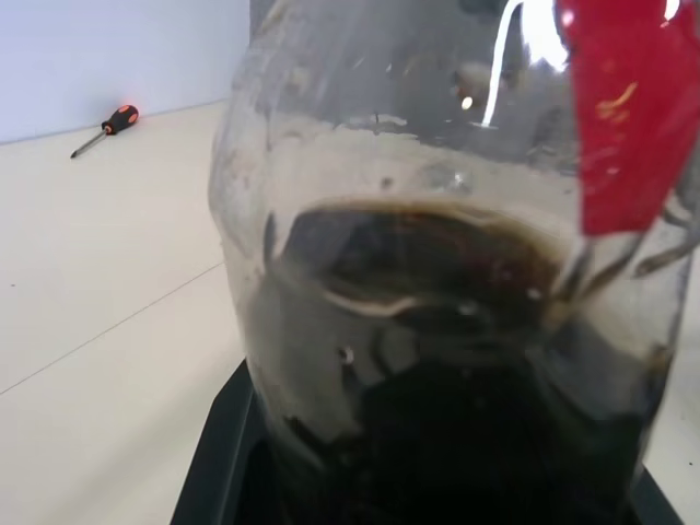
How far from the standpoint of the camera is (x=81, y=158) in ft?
1.705

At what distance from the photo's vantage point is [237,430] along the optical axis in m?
0.068

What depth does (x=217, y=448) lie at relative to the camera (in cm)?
6.7

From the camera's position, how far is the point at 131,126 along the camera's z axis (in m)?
0.621

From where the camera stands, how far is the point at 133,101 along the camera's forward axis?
645 millimetres

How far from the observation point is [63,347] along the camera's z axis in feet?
0.899

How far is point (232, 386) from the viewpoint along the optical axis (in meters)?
0.082

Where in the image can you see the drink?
(438, 361)

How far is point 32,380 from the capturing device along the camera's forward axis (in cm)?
25.1
